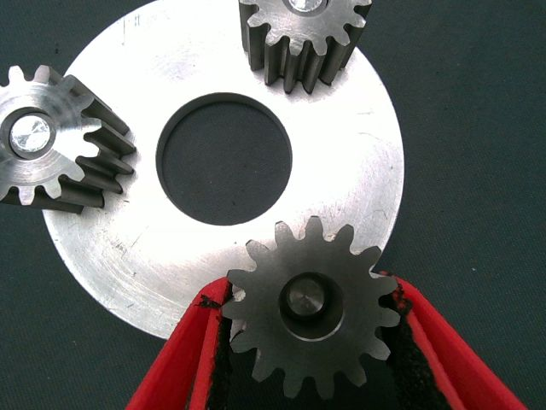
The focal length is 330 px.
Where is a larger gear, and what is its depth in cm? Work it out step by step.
Pixel: (310, 309)
Endpoints: (224, 315), (378, 303)
Span in pixels = sqrt((378 - 224)^2 + (315 - 303)^2) = 154 px
Real span ≈ 3.6 cm
Distance = focal length * real span / span in pixels = 330 * 3.6 / 154 = 7.7 cm
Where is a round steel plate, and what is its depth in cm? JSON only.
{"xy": [139, 254], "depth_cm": 12.0}
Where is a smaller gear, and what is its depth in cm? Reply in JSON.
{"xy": [63, 141], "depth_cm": 9.6}
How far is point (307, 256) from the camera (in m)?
0.08
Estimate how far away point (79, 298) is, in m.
0.12
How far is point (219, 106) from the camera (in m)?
0.13
